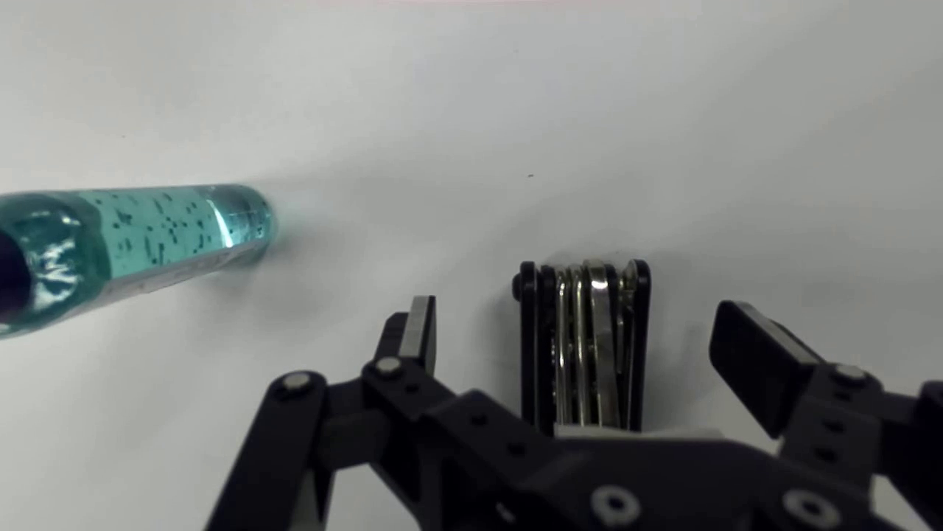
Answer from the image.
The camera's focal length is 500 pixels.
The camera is 7.6 inches above the work surface.
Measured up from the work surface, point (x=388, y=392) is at 3.6 inches.
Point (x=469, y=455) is 4.5 inches above the work surface.
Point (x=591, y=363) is 1.1 inches above the work surface.
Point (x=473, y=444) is 4.5 inches above the work surface.
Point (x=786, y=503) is 4.9 inches above the work surface.
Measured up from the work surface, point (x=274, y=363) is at 0.0 inches.
